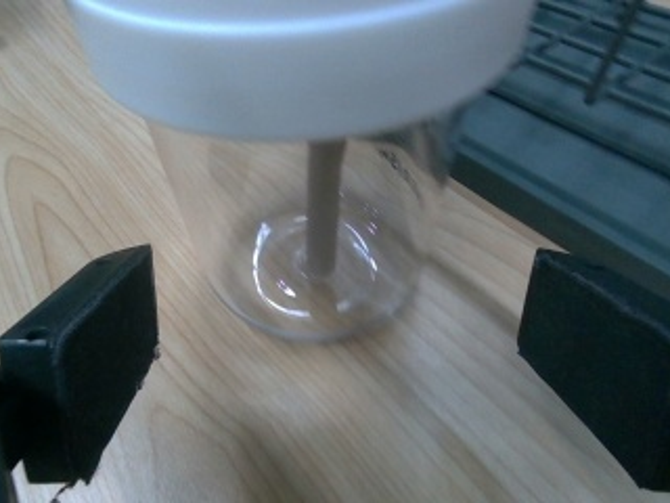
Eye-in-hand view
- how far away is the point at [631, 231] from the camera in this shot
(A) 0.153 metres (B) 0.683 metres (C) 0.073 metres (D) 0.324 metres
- (A)
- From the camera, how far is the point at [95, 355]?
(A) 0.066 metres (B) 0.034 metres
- (A)
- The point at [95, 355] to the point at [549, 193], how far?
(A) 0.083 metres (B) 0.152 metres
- (B)
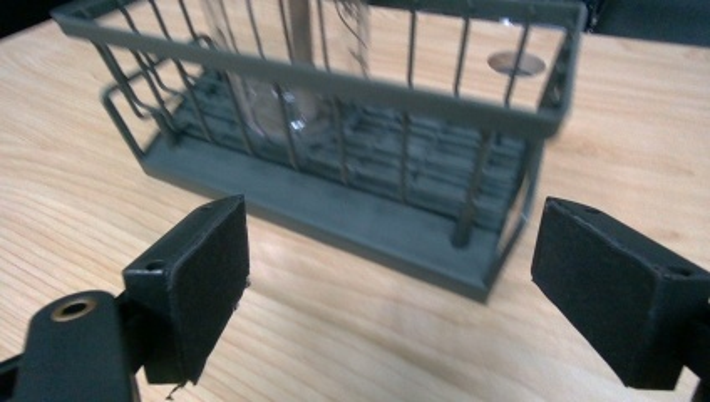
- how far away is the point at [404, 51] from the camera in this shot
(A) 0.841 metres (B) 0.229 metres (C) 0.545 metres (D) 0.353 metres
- (D)
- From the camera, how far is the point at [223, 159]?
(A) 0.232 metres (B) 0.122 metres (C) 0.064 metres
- (A)
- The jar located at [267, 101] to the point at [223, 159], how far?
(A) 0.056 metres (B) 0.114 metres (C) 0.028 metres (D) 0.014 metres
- (A)
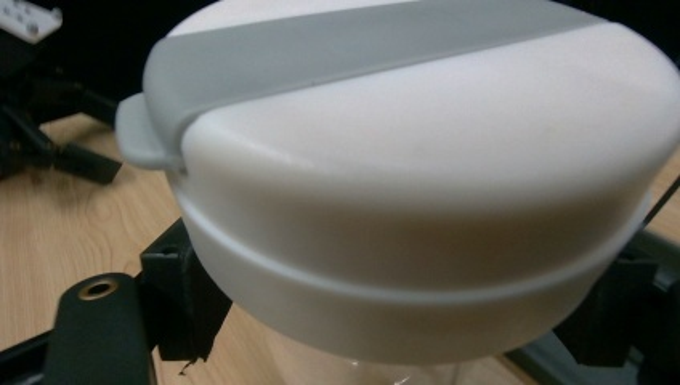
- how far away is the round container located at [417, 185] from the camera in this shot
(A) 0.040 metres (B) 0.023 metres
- (A)
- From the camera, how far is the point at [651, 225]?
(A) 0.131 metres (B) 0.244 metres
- (B)
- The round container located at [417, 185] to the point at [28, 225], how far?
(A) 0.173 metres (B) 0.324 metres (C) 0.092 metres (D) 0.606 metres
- (B)
